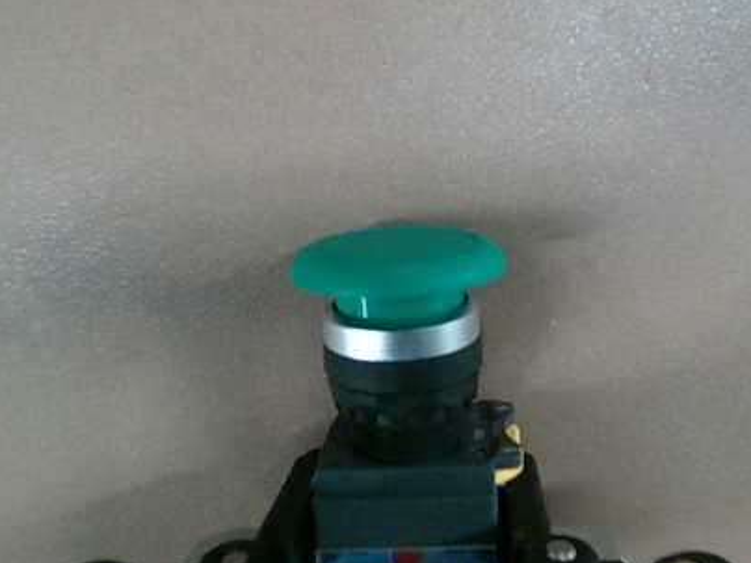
**Determine the length of the green cap. (in cm) Answer in a sentence.**
I'd put the green cap at 3.7 centimeters.

**distance from camera to the green cap, in cm? Answer in a sentence.**
I'd estimate 12.5 centimeters.

